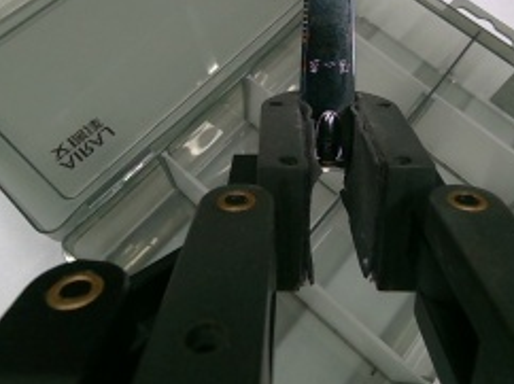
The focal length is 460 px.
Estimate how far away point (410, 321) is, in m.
0.20
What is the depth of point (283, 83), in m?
0.24
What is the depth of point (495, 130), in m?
0.24
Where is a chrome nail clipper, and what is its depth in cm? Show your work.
Location: (328, 39)
Opposite edges: (302, 33), (353, 33)
Apparent size = 353 − 302 = 51 px
Actual size ≈ 1.3 cm
Depth = focal length × actual size ÷ apparent size = 460 × 1.3 ÷ 51 = 11.7 cm
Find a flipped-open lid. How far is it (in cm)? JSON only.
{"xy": [111, 64], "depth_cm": 23.3}
